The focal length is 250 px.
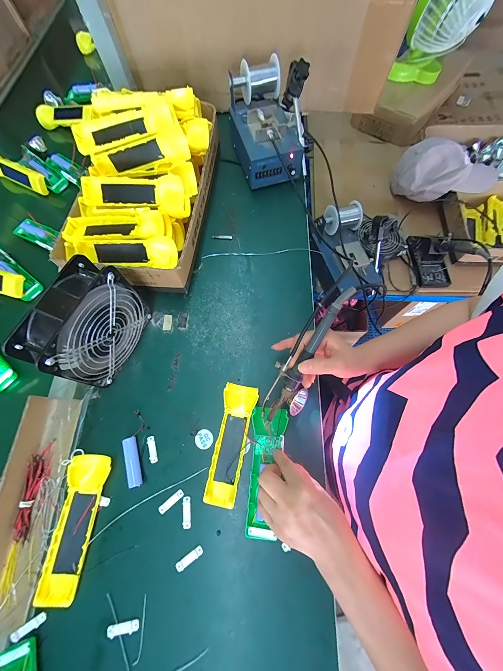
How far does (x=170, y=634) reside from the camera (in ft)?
1.017

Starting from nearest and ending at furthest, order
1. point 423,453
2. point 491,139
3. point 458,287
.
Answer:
1. point 423,453
2. point 458,287
3. point 491,139

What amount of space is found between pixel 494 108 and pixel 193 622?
6.077ft

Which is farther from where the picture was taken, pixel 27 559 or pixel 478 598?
pixel 27 559

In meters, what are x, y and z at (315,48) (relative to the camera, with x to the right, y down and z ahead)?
(0.141, -0.628, 0.547)

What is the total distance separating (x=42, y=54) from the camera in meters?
0.864

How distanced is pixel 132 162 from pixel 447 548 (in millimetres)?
648

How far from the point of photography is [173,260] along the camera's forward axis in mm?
408

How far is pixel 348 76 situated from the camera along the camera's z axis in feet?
1.916

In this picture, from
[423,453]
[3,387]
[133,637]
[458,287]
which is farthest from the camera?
[458,287]

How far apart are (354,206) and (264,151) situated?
0.252m

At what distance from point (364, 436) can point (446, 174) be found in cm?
79.7

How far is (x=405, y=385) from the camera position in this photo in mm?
259

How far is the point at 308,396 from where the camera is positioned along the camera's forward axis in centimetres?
39.1

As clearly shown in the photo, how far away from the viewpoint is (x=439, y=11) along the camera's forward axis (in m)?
0.766

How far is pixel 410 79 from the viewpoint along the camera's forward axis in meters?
0.930

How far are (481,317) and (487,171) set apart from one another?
82.2 centimetres

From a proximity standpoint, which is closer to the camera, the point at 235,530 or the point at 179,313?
the point at 235,530

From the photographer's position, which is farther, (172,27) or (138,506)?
(172,27)

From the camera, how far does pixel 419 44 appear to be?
864 mm

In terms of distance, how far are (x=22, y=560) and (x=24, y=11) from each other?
1.603 meters

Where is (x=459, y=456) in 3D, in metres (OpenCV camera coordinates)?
(0.162, 0.094, 0.194)

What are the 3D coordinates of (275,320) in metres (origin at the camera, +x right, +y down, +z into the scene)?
(0.043, -0.027, 0.452)
